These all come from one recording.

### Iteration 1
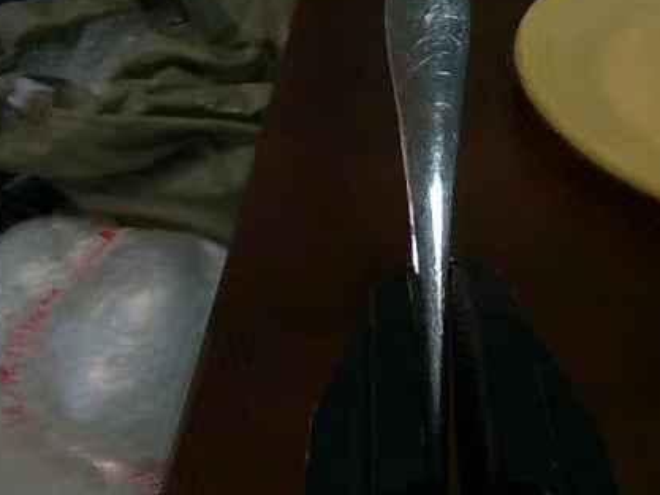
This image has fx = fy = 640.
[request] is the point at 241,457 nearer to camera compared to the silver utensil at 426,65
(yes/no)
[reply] no

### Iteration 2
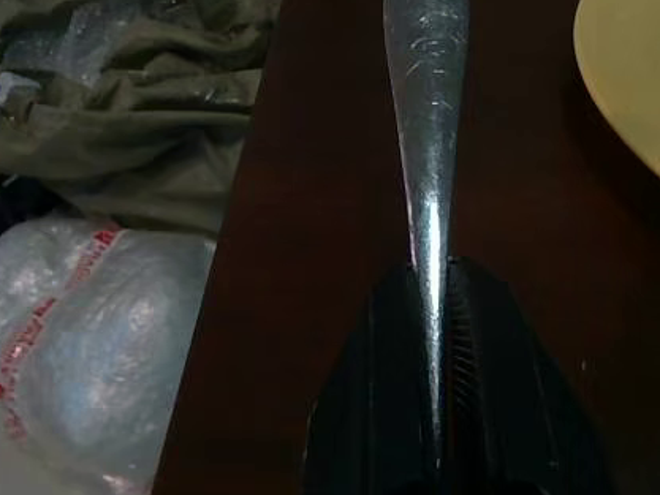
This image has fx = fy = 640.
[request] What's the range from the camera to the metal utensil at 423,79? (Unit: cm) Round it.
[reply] 12 cm
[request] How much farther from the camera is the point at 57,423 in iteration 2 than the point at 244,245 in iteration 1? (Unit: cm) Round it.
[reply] 44 cm
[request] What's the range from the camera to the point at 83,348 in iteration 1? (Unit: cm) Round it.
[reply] 70 cm
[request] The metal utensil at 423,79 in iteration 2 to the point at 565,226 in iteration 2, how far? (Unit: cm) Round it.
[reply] 7 cm
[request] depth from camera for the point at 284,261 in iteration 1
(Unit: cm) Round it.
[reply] 20 cm
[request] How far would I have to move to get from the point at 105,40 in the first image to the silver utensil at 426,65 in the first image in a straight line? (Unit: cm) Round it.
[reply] 90 cm
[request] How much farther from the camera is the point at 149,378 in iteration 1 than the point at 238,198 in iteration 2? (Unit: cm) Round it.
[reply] 50 cm
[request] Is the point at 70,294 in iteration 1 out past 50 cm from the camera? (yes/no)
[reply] yes
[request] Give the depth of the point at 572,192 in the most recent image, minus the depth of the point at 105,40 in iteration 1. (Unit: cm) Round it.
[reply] -74 cm
